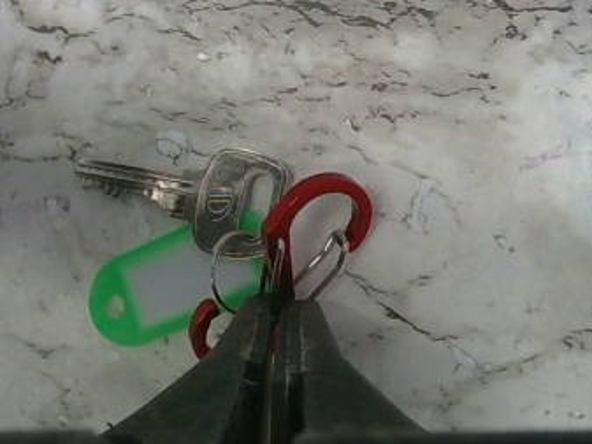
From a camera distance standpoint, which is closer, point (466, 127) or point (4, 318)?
point (466, 127)

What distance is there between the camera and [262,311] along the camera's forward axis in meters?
0.132

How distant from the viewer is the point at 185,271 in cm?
16.2

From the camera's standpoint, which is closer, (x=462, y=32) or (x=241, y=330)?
(x=241, y=330)

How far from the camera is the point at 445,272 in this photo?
0.486ft

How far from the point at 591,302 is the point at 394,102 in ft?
0.193

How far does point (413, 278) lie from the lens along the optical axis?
0.492ft

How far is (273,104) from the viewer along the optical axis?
15.5 centimetres

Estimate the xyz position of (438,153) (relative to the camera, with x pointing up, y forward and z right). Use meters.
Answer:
(0.015, 0.147, 0.030)

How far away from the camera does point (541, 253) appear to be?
143 mm

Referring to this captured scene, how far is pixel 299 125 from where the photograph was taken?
154 mm

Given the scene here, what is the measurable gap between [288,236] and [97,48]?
6.5 centimetres

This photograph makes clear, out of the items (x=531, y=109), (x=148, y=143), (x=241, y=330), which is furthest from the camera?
(x=148, y=143)

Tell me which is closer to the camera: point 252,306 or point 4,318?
point 252,306

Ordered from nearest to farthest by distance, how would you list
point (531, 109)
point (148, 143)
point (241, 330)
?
point (241, 330)
point (531, 109)
point (148, 143)

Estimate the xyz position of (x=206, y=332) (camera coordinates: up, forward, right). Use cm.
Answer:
(-2.6, 16.1, -2.1)

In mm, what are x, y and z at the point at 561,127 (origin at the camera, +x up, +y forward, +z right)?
(20, 141, 55)

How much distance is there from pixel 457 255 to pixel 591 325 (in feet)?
0.101

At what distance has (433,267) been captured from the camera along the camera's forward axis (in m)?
0.149

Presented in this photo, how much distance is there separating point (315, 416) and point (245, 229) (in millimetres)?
79

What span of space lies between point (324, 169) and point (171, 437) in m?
0.088

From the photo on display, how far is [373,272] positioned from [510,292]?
29 mm

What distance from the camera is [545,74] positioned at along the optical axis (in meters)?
0.141
